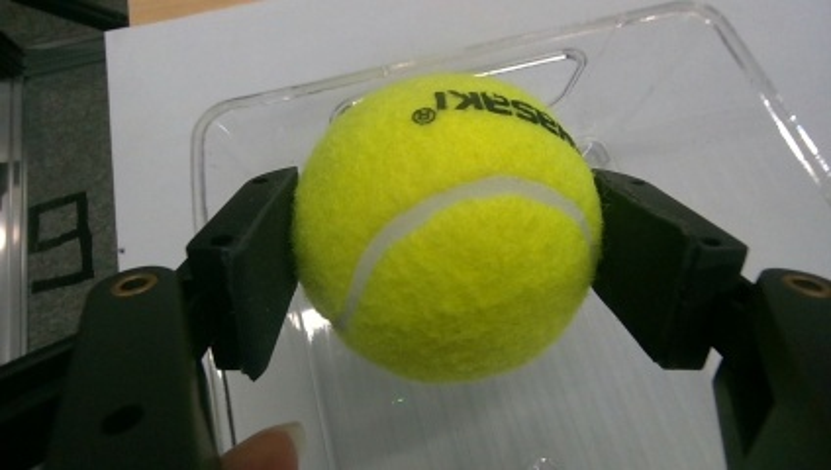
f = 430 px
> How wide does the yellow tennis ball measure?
5.3 cm
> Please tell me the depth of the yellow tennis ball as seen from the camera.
6.1 cm
